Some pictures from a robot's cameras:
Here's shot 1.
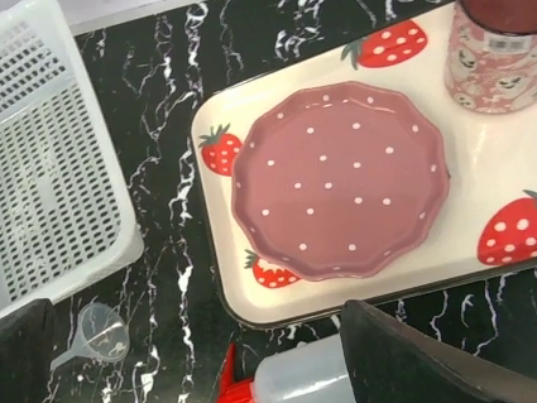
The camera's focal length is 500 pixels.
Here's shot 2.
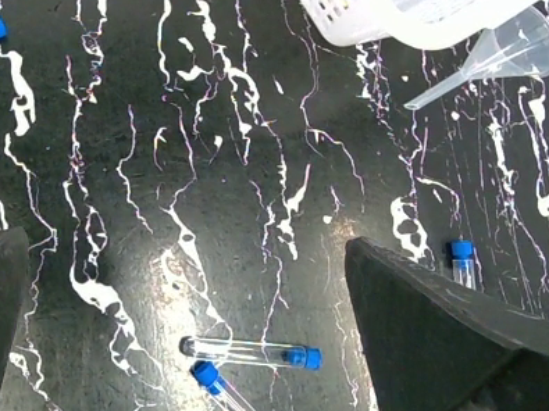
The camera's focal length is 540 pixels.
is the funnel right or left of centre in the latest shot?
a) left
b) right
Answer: b)
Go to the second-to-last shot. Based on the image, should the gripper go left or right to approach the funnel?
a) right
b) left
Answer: b)
